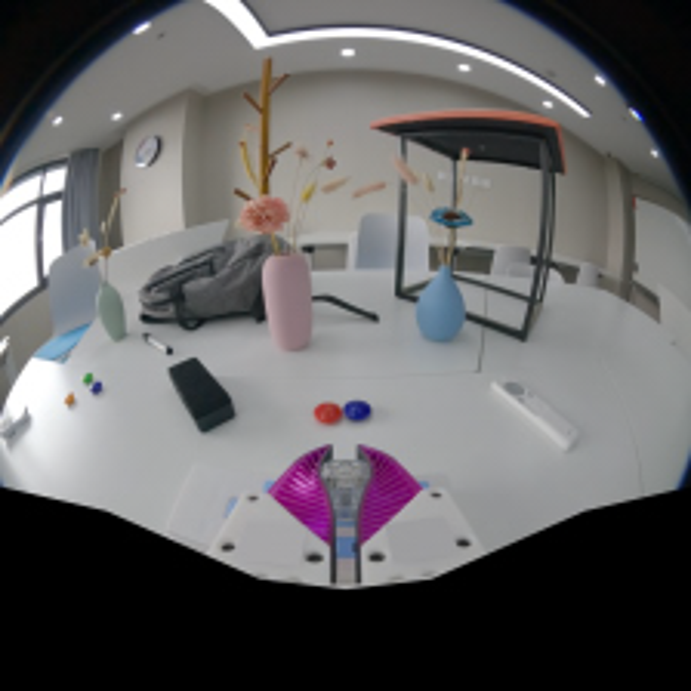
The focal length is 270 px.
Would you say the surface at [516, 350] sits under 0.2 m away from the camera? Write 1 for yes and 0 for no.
0
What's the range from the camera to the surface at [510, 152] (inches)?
16.6 in or so.
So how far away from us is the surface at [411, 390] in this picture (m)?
The camera is 0.346 m from the surface at [411, 390].
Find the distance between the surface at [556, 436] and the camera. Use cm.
About 22.2 cm from the camera.
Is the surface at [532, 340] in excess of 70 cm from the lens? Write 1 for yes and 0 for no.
0
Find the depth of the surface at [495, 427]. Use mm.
About 270 mm.
